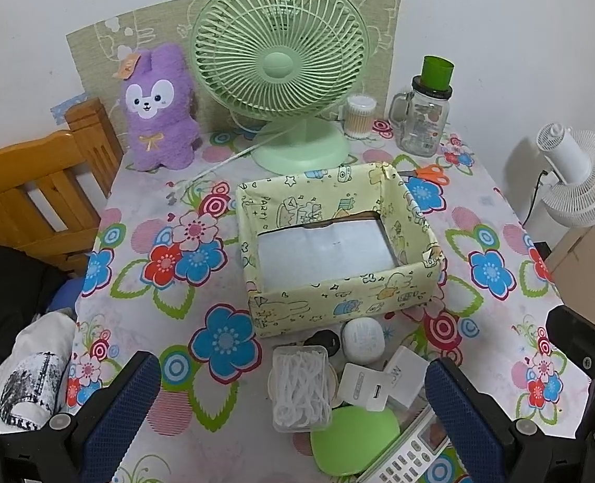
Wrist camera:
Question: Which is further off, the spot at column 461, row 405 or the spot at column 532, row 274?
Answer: the spot at column 532, row 274

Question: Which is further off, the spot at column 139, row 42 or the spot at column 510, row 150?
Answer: the spot at column 510, row 150

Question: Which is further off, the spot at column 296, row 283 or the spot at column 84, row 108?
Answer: the spot at column 84, row 108

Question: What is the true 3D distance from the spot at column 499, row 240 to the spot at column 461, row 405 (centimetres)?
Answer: 44.8 centimeters

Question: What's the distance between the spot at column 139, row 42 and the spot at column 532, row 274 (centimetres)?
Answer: 74.4 centimeters

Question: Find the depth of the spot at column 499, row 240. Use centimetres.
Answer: 43.3 centimeters

